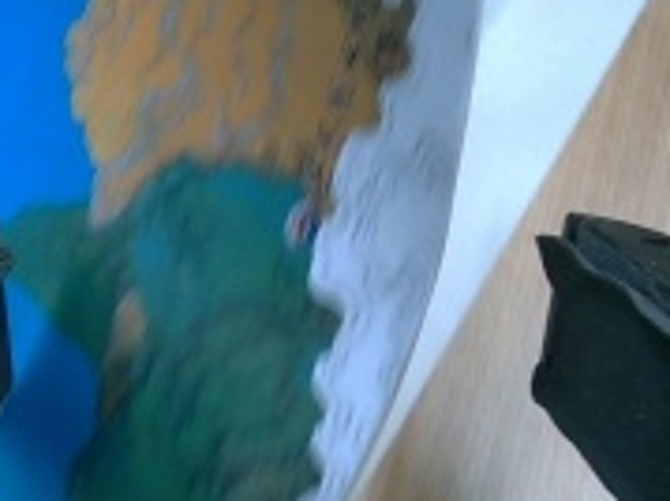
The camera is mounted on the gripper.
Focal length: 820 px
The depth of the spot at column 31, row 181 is 13.7 cm.
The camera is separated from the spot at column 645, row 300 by 8.8 cm.
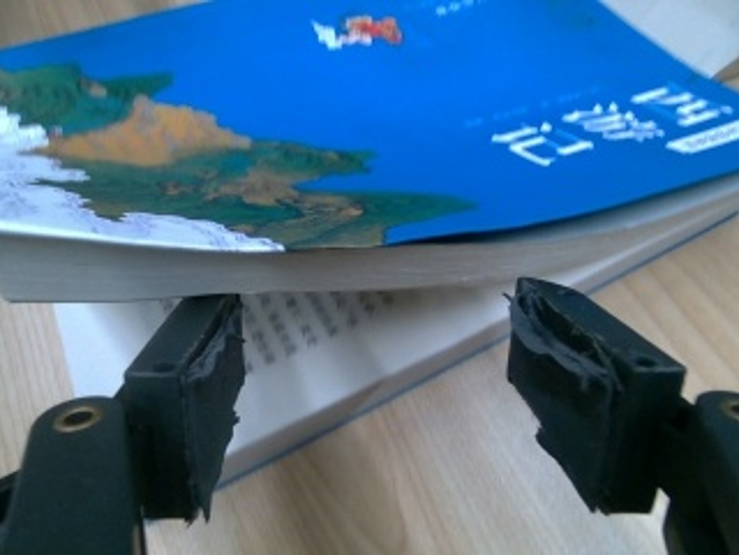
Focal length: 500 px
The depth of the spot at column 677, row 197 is 16.2 cm.
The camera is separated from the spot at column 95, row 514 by 4.9 cm.
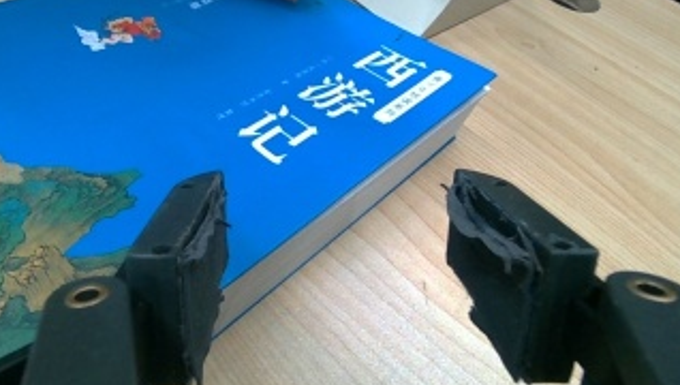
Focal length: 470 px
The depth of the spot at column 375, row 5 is 29.6 cm.
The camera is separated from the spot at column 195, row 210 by 8.0 cm.
